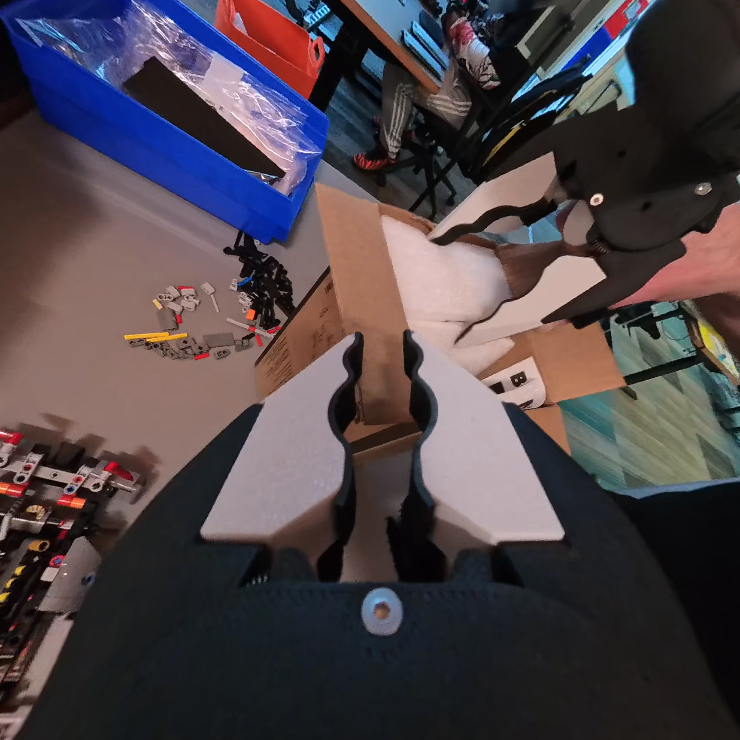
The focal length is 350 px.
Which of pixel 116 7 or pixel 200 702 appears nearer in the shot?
pixel 200 702

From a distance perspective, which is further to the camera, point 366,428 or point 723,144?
point 366,428

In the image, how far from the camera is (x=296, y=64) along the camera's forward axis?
1782 millimetres

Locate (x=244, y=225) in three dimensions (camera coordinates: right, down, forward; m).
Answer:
(-0.169, -0.198, 0.481)

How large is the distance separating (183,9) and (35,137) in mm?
247

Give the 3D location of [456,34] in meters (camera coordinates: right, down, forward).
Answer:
(0.387, -1.485, 1.520)

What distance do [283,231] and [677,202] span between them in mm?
427

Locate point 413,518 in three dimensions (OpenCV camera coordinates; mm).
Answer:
(59, 196, 454)

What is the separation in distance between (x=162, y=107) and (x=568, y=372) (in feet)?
1.842

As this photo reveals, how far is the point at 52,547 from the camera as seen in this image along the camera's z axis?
276mm

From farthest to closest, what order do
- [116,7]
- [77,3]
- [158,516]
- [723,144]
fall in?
[116,7], [77,3], [723,144], [158,516]

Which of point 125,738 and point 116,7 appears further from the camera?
point 116,7

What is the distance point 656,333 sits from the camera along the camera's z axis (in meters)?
2.558

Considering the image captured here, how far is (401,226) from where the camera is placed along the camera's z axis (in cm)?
23.0

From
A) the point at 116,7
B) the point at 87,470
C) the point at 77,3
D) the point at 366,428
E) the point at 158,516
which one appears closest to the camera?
the point at 158,516

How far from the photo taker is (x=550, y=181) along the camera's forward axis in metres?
0.194

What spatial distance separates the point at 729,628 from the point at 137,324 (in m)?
0.543

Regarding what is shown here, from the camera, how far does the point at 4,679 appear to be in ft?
0.803

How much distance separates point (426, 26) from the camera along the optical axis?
57.22 inches

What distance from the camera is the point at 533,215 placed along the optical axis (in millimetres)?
224

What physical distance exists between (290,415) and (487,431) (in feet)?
0.165

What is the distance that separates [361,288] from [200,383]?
289 mm

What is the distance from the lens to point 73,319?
35.4 centimetres
